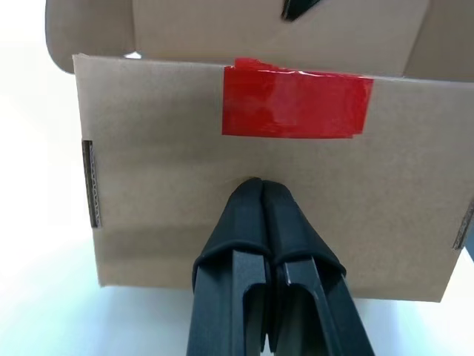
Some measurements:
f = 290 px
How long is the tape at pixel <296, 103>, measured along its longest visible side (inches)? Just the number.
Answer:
1.8
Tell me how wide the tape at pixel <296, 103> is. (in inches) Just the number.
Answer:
0.8
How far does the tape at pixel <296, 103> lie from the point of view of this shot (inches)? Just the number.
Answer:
3.7
